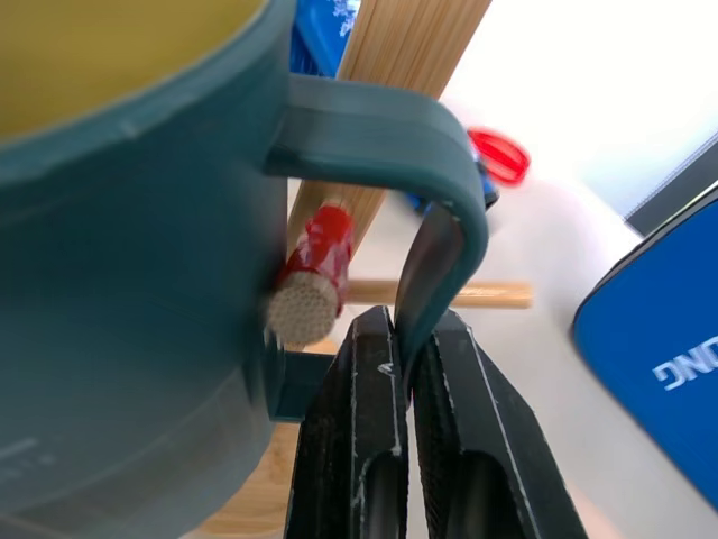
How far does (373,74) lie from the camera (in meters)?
0.092

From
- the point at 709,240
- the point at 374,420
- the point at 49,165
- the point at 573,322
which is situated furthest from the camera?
the point at 573,322

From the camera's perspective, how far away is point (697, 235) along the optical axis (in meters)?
0.230

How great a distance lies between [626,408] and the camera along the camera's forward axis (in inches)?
11.09

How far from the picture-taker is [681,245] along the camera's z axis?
0.237 m

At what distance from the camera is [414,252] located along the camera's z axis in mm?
79

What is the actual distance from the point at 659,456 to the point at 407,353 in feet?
0.956

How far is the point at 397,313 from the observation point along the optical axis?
0.081 metres

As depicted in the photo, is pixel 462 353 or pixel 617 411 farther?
pixel 617 411

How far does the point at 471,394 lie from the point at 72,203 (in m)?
0.056

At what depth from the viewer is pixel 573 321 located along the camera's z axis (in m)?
0.303

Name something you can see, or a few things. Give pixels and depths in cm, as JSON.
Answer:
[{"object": "red-tipped peg", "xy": [313, 276], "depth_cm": 7.3}]

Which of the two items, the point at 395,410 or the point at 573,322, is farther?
the point at 573,322

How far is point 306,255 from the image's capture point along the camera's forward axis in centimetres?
7.8

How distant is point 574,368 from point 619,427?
4.3 centimetres

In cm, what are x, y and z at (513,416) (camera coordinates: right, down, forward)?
(2.3, 2.1, 6.3)

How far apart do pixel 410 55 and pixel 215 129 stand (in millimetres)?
53

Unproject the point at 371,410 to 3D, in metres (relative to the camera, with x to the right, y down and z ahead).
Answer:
(0.003, 0.020, 0.062)
